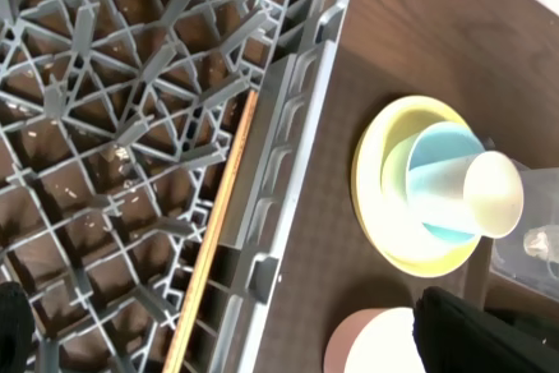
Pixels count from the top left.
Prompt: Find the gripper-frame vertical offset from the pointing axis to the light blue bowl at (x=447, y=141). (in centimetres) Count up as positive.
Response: -9

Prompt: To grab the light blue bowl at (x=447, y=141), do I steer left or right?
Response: right

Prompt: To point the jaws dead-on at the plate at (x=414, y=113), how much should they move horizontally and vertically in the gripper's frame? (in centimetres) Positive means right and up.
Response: [20, -8]

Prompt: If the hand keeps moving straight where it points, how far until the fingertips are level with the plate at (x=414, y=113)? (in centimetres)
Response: 34

